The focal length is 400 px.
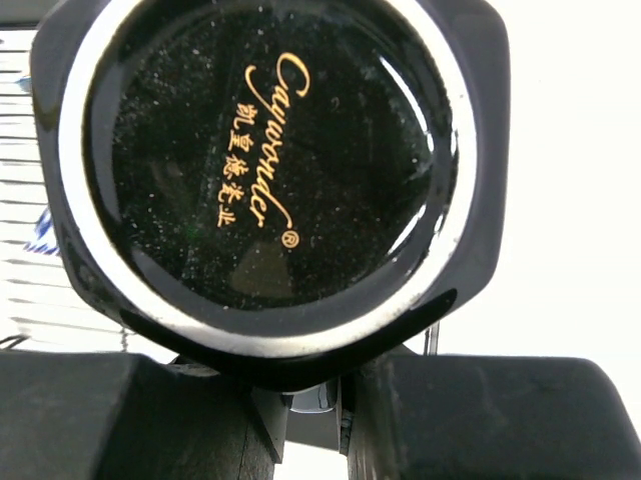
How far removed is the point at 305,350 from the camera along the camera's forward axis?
0.07m

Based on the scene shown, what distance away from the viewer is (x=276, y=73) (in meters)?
0.07

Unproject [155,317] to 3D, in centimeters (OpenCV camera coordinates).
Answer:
(-2.8, 1.3, 6.4)

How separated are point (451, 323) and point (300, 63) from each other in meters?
0.27

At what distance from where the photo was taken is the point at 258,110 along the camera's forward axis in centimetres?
6.8

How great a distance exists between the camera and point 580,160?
0.27 metres

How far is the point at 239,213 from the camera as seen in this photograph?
0.07 m

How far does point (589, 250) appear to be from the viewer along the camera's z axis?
11.00 inches

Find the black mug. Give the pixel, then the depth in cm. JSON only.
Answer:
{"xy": [265, 170], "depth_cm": 6.9}

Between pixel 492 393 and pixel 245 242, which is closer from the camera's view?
pixel 492 393

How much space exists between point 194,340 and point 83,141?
0.04m

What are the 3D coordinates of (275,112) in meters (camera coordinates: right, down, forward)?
(-0.009, -0.022, 0.068)

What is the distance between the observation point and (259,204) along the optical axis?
0.227 feet

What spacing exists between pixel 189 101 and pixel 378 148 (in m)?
0.03

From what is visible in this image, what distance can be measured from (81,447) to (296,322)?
0.04m

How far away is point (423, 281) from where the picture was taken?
6.7 cm

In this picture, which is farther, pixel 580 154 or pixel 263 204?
pixel 580 154

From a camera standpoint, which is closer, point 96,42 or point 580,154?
point 96,42
